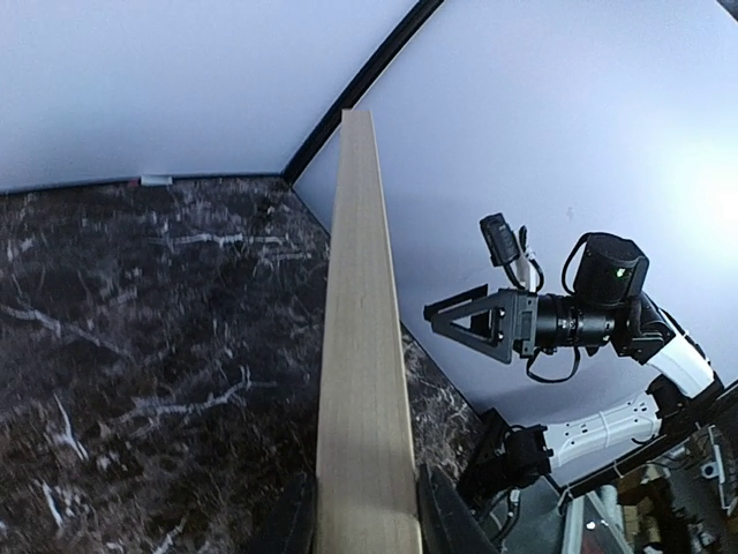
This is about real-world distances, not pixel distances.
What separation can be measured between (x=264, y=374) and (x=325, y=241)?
1.250ft

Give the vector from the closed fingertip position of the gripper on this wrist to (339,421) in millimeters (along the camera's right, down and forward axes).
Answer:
(-8, -14, 14)

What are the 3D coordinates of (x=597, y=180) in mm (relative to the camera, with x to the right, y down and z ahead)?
(443, -181, 626)

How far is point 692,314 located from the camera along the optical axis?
572 mm

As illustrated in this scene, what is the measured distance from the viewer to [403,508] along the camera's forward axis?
0.271ft

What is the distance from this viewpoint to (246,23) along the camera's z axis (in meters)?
0.493

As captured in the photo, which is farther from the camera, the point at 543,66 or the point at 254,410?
the point at 543,66

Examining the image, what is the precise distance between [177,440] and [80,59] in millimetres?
466

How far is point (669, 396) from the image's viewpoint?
46.3 cm

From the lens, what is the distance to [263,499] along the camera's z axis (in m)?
0.388

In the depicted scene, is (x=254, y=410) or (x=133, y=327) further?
(x=254, y=410)

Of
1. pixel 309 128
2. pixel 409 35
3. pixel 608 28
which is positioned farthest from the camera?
pixel 309 128

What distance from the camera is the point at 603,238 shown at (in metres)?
0.350

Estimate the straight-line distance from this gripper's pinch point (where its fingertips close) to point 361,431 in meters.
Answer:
0.016

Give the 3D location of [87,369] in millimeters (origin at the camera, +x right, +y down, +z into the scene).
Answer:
(-291, 98, 347)

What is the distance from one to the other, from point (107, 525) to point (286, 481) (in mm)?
215

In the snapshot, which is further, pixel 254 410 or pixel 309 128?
pixel 309 128

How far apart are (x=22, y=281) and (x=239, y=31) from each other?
0.457 meters

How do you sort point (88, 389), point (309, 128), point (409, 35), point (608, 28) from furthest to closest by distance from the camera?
point (309, 128) → point (409, 35) → point (608, 28) → point (88, 389)

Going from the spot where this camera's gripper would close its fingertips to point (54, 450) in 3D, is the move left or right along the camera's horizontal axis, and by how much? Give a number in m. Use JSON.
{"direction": "left", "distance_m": 0.289}

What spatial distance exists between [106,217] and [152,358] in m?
0.229

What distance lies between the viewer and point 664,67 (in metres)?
0.508

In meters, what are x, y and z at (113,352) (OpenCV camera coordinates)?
(-0.276, 0.083, 0.382)

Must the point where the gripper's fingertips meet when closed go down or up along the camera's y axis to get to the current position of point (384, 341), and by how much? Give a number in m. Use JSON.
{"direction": "up", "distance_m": 0.033}

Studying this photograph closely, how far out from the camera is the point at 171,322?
460mm

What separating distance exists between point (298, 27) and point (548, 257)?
61.7 centimetres

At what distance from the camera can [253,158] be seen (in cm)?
79.8
